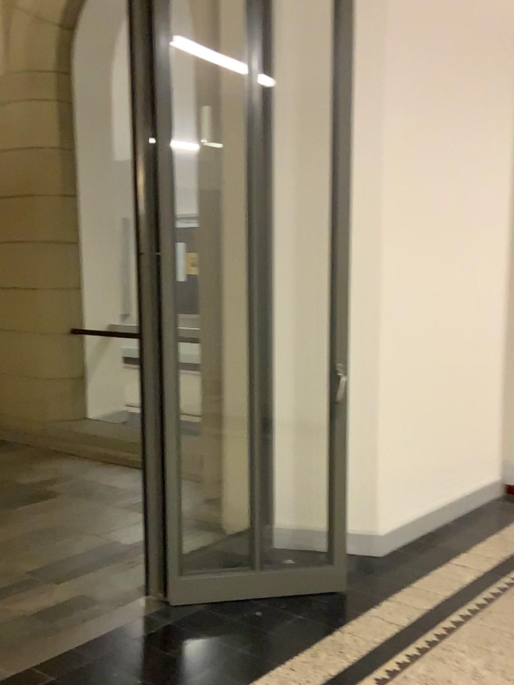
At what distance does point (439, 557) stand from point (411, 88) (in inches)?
93.8

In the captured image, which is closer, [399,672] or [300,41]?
[399,672]

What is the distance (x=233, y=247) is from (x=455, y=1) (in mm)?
2061

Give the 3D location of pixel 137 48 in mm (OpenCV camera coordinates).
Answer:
(-479, -1175, 3474)

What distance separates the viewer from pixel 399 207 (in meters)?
4.33

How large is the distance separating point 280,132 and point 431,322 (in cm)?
132

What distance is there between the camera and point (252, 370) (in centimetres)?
376

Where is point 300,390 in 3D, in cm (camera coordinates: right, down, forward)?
(22, 25, 432)

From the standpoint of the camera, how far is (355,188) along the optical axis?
13.4ft

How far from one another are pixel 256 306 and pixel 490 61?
2.43m

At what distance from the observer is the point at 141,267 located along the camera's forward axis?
357 centimetres

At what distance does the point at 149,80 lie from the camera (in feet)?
11.4

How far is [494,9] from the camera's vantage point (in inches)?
198

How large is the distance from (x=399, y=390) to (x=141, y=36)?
2.13 meters

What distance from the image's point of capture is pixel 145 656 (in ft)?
10.5

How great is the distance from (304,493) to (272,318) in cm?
95

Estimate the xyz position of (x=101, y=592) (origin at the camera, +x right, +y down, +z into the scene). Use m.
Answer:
(-0.72, 1.16, 3.85)

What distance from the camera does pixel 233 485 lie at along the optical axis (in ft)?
13.8

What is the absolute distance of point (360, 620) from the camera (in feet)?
11.6
